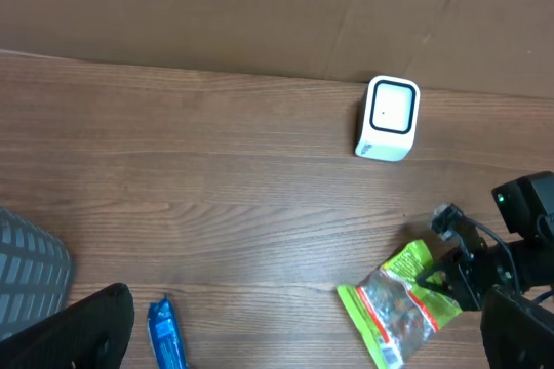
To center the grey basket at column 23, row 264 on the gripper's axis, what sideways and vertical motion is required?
left by 28.4 centimetres and down by 14.6 centimetres
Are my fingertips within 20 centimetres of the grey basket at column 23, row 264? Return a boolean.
false
